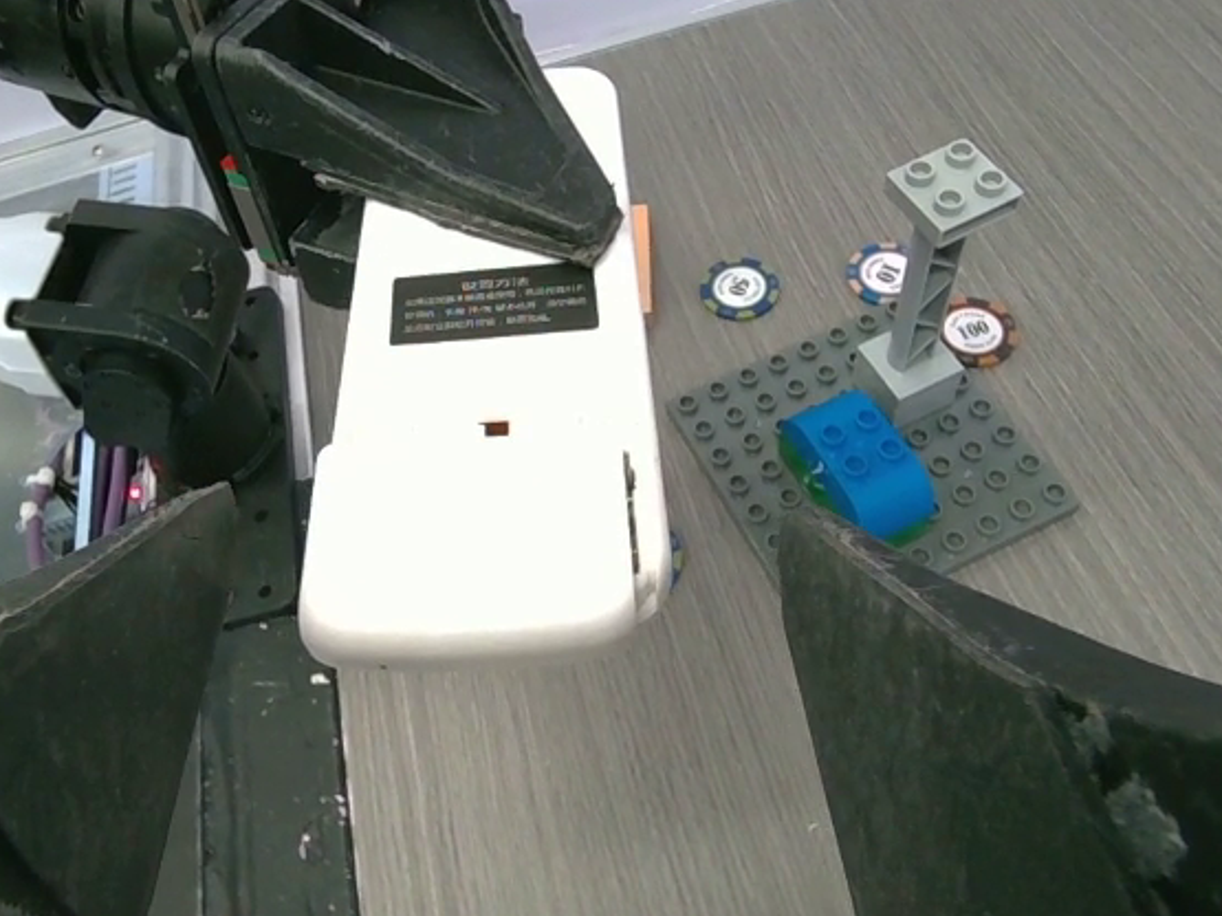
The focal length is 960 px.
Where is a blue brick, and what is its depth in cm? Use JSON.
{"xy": [848, 452], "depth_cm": 37.6}
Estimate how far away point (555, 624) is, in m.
0.134
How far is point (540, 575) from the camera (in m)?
0.137
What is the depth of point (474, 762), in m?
0.387
